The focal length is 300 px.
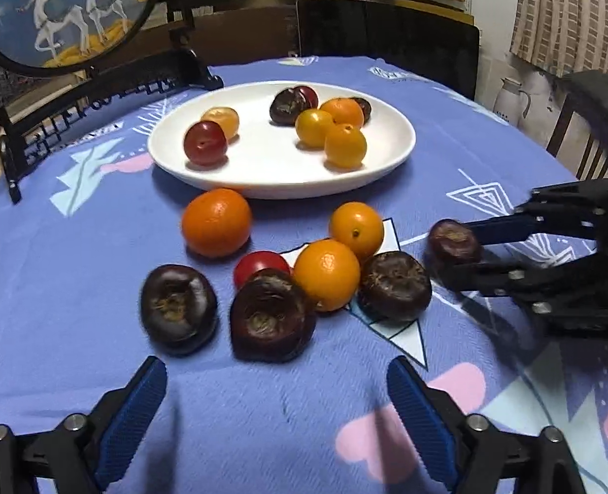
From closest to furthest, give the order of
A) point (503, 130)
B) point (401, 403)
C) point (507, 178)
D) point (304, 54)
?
point (401, 403) → point (507, 178) → point (503, 130) → point (304, 54)

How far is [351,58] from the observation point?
65.7cm

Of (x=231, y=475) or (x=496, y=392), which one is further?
(x=496, y=392)

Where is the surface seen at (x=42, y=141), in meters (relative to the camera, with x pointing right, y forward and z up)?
(-0.390, 0.313, 0.178)

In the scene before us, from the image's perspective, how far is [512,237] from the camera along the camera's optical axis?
0.170 m

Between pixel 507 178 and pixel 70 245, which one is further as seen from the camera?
pixel 507 178

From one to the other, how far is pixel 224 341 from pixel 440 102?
47.7cm

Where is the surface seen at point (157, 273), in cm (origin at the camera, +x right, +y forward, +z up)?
(-7.3, 13.9, -1.2)

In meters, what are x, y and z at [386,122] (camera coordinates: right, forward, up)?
(0.092, 0.306, 0.138)

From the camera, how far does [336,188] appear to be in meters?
0.203

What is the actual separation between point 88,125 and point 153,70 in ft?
0.481

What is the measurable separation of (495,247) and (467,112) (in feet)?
1.041

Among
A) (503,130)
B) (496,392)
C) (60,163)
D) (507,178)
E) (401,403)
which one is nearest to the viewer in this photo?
(401,403)

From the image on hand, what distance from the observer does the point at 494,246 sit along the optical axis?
7.99 inches

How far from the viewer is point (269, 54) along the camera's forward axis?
3.476 ft

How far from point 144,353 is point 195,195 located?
137 mm

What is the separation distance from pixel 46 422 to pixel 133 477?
0.066 m

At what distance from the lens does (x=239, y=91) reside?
13.67 inches

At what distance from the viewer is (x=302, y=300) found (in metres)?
0.135

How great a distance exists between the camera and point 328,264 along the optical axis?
0.489 ft

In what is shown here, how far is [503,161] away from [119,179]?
43.4 centimetres

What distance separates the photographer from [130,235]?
20.5 centimetres
